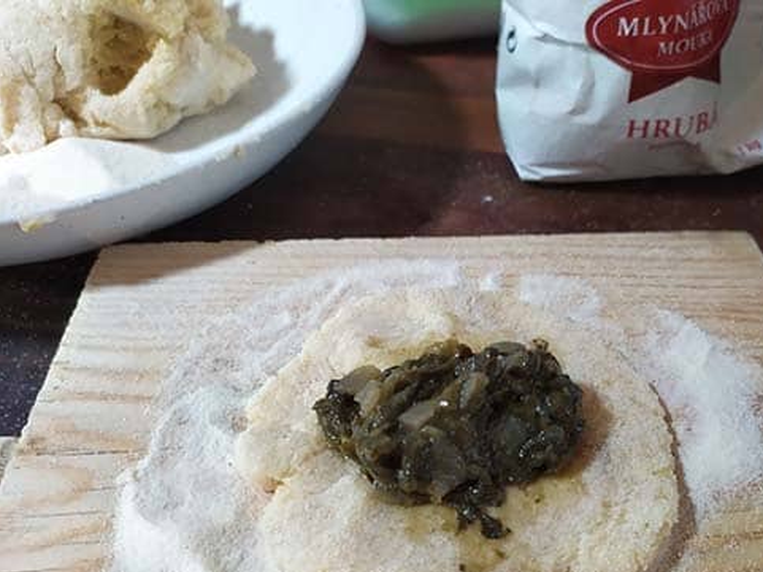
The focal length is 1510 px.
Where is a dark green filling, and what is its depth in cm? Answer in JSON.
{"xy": [457, 425], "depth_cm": 47.7}
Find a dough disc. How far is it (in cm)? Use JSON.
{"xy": [424, 541], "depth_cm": 46.8}
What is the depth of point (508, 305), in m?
0.549
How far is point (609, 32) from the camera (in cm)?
60.1
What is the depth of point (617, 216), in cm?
64.7
